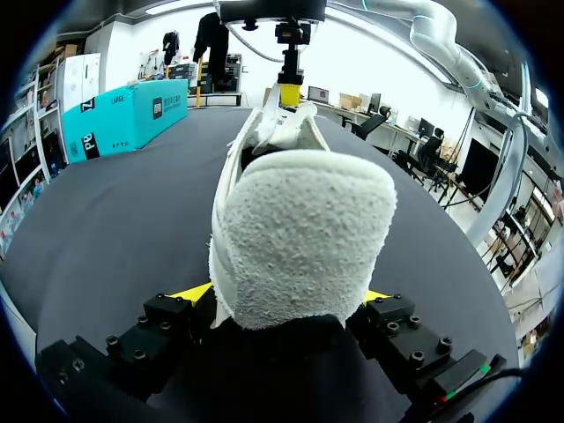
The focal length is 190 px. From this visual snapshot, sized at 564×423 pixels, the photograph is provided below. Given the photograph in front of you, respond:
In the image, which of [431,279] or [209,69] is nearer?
[431,279]

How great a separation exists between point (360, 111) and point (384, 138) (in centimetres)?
104.7

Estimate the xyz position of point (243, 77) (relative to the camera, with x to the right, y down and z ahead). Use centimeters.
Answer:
(-58.1, -218.0, 230.8)

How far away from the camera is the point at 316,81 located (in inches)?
97.62

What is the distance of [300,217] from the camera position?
0.051 meters

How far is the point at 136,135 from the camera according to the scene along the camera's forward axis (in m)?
0.283

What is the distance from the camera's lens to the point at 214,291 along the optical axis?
8.9 cm

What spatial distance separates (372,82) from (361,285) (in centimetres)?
390.7

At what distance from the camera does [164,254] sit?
0.139 meters

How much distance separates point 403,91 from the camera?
8.489ft

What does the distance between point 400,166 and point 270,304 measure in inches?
140.04

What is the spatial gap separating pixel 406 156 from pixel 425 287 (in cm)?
317.6

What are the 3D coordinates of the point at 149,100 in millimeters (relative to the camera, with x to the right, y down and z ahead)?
(-310, -272, 294)

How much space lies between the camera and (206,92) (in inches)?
79.96

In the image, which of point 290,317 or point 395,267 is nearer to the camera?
point 290,317

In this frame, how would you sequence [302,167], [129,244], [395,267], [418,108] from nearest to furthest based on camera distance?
1. [302,167]
2. [129,244]
3. [395,267]
4. [418,108]

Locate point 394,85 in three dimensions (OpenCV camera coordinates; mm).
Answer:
(2288, -2633, 2512)

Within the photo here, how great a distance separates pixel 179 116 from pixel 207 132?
23.9 centimetres

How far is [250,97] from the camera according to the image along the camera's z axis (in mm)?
2542

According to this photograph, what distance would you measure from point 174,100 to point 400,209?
0.667 metres

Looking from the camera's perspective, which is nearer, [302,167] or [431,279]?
[302,167]

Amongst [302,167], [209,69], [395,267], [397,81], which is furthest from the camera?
[397,81]

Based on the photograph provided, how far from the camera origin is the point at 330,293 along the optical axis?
0.061 m
